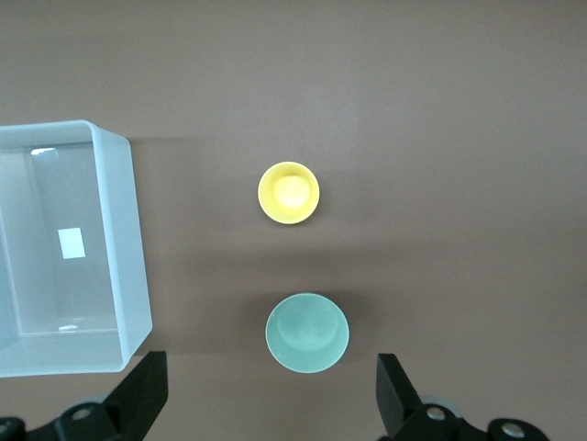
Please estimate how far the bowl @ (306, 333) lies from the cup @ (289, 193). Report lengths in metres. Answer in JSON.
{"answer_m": 0.216}

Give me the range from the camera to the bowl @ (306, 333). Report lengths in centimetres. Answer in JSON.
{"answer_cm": 54.8}

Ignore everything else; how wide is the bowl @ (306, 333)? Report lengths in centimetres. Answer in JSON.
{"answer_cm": 12.3}

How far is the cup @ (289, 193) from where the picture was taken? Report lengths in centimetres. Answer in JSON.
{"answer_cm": 51.4}

